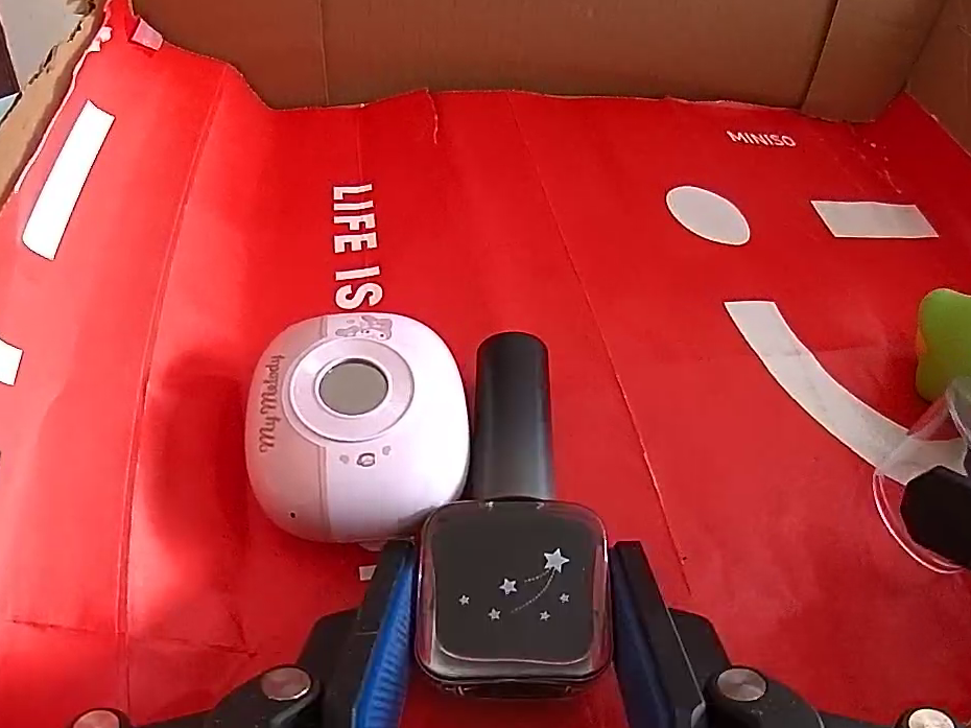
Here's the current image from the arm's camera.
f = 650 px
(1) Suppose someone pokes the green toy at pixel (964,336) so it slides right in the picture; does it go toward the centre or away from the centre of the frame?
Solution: Away from the centre.
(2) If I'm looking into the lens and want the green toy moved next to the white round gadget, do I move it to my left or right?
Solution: Right.
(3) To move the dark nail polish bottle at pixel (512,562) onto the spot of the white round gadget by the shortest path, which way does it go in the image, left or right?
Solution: Left.
